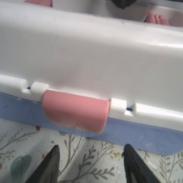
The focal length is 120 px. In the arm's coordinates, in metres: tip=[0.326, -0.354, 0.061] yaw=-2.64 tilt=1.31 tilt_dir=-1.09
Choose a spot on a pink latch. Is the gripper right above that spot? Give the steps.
Pink latch: at (75, 114)
Where the gripper would land: (88, 170)
Error right in the picture ≈ -0.012 m
Error up in the picture ≈ 0.010 m
Picture right, in the arm's axes = (cos(yaw), sin(yaw)) = (cos(-2.64), sin(-2.64)) = (-0.877, -0.481)
Picture up, in the arm's axes = (-sin(yaw), cos(yaw)) = (0.481, -0.877)
Move = error right × picture right + error up × picture up = -0.012 × (-0.877, -0.481) + 0.010 × (0.481, -0.877) = (0.015, -0.003) m
Target = tip + move = (0.326, -0.354) + (0.015, -0.003) = (0.341, -0.357) m
Distance to move = √(0.015² + (-0.003)²) = 0.015 m
Lined up (within 0.02 m)? 0.015 < 0.02, so yes
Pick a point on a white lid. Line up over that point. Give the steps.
White lid: at (87, 53)
Where the gripper would land: (88, 170)
Error right in the picture ≈ -0.005 m
Error up in the picture ≈ 0.026 m
Picture right, in the arm's axes = (cos(yaw), sin(yaw)) = (cos(-2.64), sin(-2.64)) = (-0.877, -0.481)
Picture up, in the arm's axes = (-sin(yaw), cos(yaw)) = (0.481, -0.877)
Move = error right × picture right + error up × picture up = -0.005 × (-0.877, -0.481) + 0.026 × (0.481, -0.877) = (0.017, -0.020) m
Target = tip + move = (0.326, -0.354) + (0.017, -0.020) = (0.343, -0.374) m
Distance to move = √(0.017² + (-0.020)²) = 0.026 m
Lined up already (within 0.02 m)? 0.026 ≥ 0.02, so no
